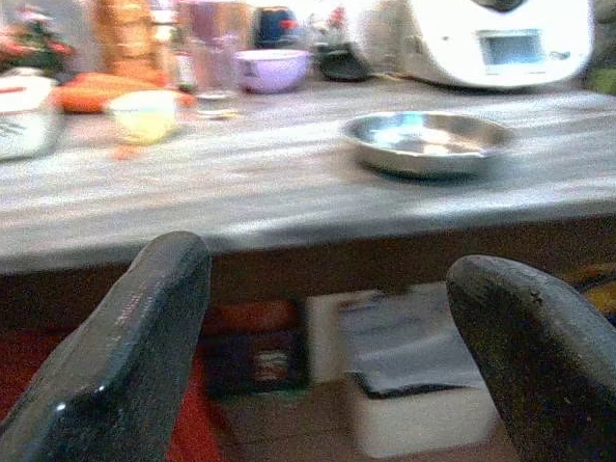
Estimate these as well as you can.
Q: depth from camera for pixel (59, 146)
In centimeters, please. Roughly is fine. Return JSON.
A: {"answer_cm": 48}
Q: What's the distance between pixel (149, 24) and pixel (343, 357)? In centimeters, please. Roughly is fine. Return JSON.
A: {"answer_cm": 71}
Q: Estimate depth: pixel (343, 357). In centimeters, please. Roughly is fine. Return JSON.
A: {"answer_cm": 81}
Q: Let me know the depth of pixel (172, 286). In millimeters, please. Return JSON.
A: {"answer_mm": 74}
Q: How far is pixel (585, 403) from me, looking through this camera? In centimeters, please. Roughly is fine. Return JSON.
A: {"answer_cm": 6}
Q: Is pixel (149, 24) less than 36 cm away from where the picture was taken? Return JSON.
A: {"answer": false}
